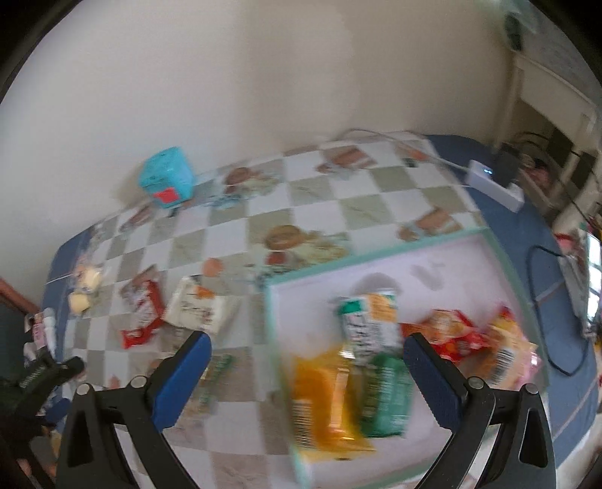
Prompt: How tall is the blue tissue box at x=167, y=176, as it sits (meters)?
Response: It stands 0.089m high.

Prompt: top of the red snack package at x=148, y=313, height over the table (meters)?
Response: Its top is 0.025m up.

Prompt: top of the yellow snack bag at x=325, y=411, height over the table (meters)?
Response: Its top is 0.049m up.

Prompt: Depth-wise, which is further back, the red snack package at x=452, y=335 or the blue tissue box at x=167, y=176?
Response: The blue tissue box sits farther back.

